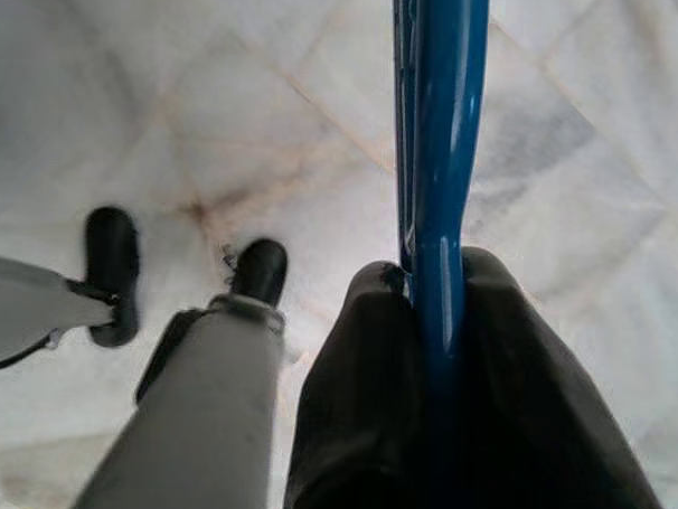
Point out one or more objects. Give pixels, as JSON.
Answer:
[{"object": "blue hanger", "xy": [440, 121]}]

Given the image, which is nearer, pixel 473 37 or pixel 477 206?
pixel 473 37

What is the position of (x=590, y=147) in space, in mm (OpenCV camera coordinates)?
(370, -158, 659)

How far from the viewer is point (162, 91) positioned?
600mm

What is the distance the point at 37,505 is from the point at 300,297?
517 mm

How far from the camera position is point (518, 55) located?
627 millimetres

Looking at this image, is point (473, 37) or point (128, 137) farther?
point (128, 137)

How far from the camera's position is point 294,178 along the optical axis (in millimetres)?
633

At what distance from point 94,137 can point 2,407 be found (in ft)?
1.365

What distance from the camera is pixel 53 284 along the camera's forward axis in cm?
44.8

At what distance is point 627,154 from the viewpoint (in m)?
0.667

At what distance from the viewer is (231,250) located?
25.38 inches

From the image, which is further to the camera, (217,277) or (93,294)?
(217,277)

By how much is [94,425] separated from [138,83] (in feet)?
1.634

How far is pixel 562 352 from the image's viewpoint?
6.1cm

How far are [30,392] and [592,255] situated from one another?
86.0cm

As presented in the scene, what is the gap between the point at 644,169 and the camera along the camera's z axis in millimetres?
674

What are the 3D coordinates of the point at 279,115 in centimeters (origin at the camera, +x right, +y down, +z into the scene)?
(-8.1, -18.8, 61.6)
